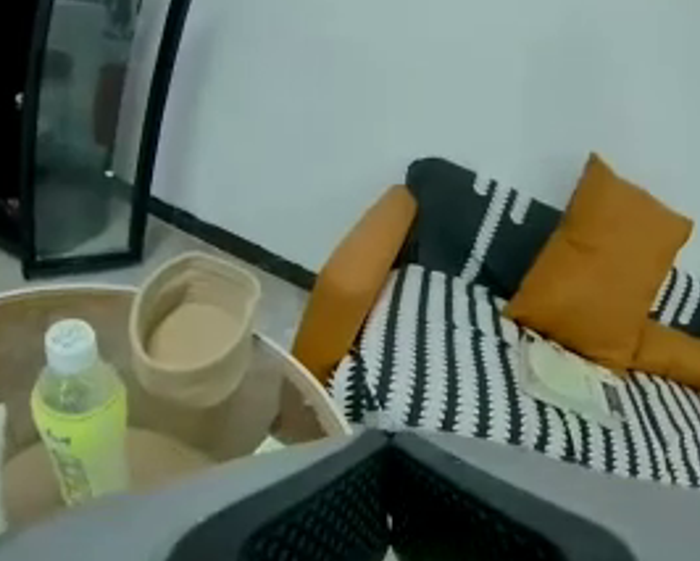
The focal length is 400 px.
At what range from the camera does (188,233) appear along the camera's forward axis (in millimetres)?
1513

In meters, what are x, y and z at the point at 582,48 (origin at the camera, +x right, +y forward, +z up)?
(0.633, 0.869, 0.631)

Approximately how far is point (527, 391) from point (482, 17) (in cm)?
96.7

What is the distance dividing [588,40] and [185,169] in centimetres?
139.9

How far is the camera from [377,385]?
69.6 cm

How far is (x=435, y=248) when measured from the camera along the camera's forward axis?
3.653 ft

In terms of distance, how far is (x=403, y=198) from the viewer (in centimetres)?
104.5

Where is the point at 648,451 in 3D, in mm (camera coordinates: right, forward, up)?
(633, 696, -387)

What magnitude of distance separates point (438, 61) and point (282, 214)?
2.334 ft

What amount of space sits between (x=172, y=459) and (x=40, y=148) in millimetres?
938

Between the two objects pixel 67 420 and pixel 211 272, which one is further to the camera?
pixel 211 272

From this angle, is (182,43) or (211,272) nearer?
(211,272)

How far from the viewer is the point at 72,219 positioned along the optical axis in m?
1.069

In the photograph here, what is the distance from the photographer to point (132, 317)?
0.402 m

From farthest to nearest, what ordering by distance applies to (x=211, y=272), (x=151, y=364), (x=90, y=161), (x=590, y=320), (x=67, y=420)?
(x=90, y=161) > (x=590, y=320) > (x=211, y=272) > (x=151, y=364) > (x=67, y=420)

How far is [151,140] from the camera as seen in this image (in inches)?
40.92

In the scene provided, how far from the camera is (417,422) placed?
686mm

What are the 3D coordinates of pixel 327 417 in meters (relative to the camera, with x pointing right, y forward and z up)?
(-0.030, 0.497, -0.174)

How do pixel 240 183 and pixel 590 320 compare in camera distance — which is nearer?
pixel 590 320

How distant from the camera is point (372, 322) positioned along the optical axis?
31.80 inches

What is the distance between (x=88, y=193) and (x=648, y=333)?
169.5 centimetres

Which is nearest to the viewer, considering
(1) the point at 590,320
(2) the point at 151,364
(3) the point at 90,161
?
(2) the point at 151,364

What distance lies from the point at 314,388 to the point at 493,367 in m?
0.434
